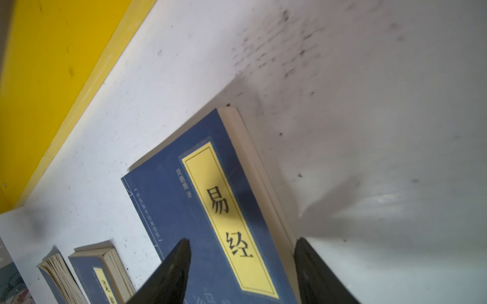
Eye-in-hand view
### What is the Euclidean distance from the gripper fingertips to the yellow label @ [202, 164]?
approx. 4.9 cm

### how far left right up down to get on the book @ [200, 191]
left by 2.6 cm; up by 1.6 cm

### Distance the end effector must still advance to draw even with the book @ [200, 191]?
approx. 2.5 cm

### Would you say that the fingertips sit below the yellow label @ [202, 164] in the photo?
yes

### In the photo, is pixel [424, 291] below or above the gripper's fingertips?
below

